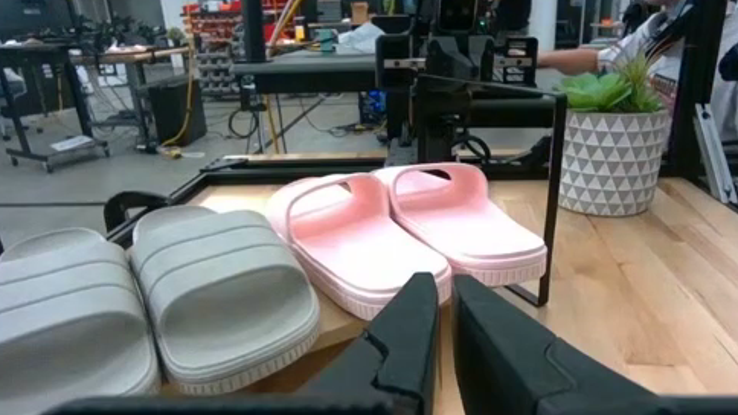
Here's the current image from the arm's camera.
The photo places point (232,356) at a depth of 275 mm.
The depth of point (455,16) is 504 mm.
Comparing point (19,34) and point (51,206), the smaller distance from the camera belongs to point (51,206).
The distance from the camera to point (221,359) is 275 mm.
The range from the camera to point (458,183) is 461 mm.
The camera is separated from point (34,188) by 2852 mm.
